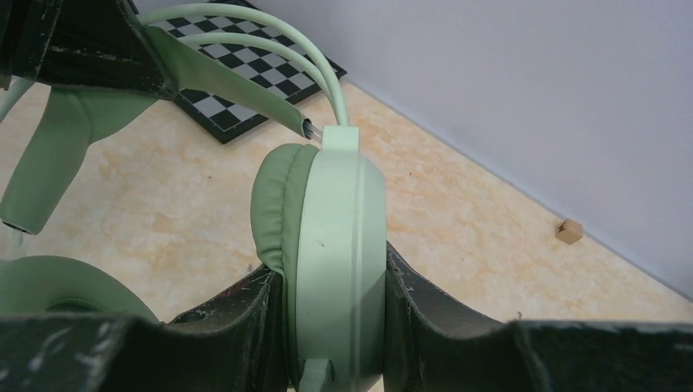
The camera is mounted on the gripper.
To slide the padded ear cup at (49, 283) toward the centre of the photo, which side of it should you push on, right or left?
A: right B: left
B
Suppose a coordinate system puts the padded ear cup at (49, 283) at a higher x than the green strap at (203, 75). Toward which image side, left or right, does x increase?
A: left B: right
A
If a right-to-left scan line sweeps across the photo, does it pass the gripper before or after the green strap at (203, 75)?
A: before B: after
A
